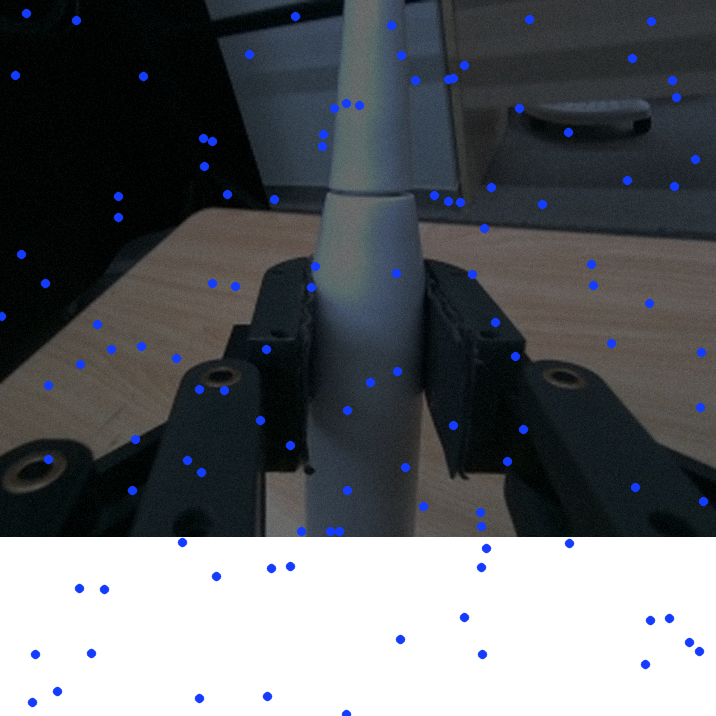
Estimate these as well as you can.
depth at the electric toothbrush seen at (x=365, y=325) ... 9.1 centimeters
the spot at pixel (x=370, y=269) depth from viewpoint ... 9.0 centimeters
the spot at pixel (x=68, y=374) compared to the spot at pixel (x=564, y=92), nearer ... the spot at pixel (x=68, y=374)
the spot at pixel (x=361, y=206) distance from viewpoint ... 9.0 centimeters
